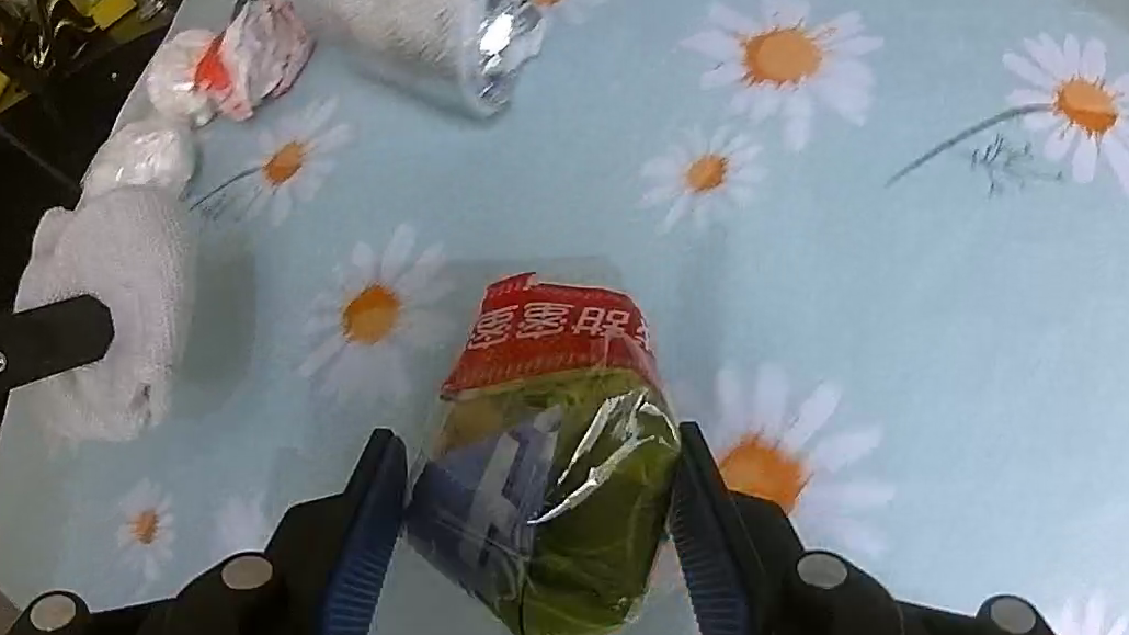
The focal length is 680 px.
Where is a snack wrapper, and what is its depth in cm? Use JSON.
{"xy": [538, 505], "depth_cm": 10.3}
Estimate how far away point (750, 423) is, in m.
0.16
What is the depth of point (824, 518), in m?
0.14
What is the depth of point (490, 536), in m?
0.10
